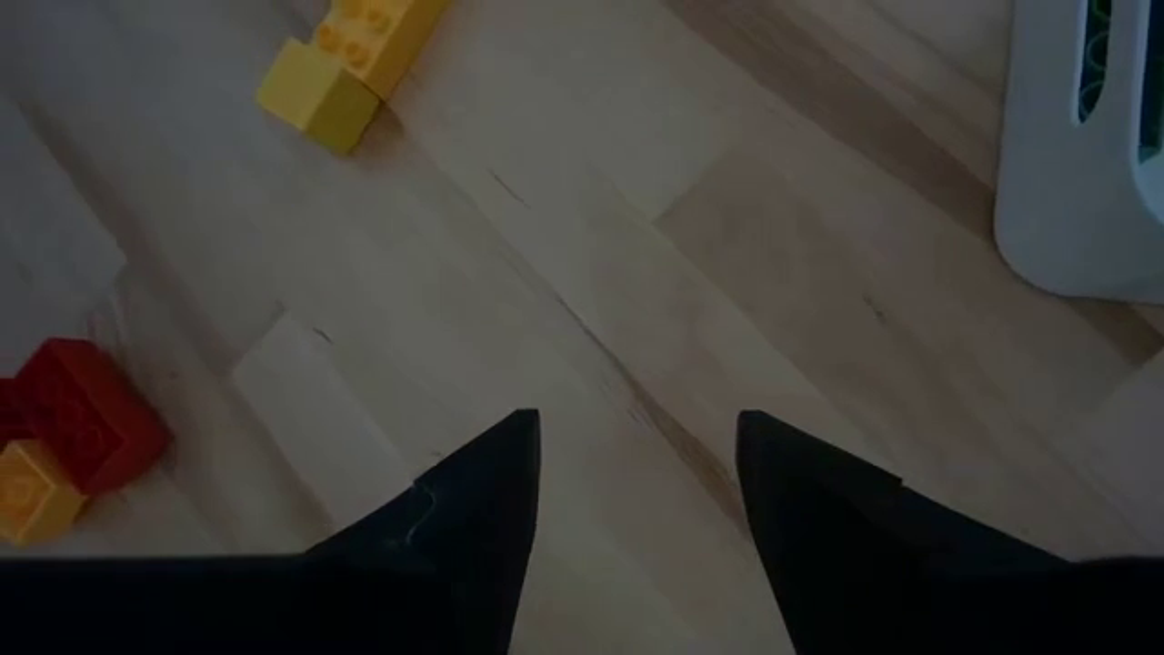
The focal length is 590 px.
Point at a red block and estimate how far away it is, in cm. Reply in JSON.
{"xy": [95, 421], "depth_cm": 24.4}
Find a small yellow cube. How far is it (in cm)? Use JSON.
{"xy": [42, 501], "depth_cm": 24.6}
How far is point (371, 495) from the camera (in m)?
0.242
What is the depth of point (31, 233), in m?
0.289
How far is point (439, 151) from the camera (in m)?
0.249
